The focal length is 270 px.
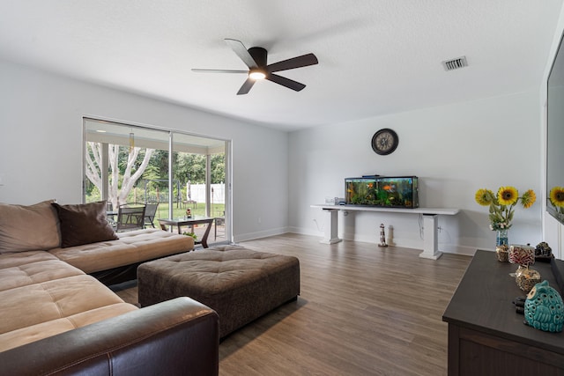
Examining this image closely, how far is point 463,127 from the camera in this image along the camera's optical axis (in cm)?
447

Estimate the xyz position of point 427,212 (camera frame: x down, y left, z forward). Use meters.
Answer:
(0.38, -2.27, 4.22)

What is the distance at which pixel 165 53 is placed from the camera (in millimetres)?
2799

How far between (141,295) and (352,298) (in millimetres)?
1966

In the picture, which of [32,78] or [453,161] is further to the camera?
[453,161]

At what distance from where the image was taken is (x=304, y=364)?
1699 mm

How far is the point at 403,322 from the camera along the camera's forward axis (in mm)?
2205

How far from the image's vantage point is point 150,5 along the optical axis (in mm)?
2068

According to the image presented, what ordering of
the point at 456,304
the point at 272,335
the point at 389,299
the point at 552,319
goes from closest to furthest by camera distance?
the point at 552,319, the point at 456,304, the point at 272,335, the point at 389,299

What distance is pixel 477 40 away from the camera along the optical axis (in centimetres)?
255

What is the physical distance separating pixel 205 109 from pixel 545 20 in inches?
173

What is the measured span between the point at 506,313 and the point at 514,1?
229cm

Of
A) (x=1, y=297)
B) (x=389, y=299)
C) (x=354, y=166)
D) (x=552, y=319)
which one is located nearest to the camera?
(x=552, y=319)

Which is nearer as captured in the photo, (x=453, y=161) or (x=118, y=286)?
(x=118, y=286)

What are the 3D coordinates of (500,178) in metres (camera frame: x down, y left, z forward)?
(-0.15, -3.36, 4.18)

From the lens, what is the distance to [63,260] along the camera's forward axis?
96.2 inches

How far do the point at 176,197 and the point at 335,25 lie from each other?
369cm

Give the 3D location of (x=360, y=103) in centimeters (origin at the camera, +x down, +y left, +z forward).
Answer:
(-141, -131, 451)

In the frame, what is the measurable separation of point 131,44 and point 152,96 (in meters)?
1.60

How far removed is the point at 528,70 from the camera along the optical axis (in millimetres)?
3217

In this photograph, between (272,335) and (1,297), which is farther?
(272,335)

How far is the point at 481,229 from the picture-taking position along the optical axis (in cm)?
427

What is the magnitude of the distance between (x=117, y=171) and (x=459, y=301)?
4.49 meters
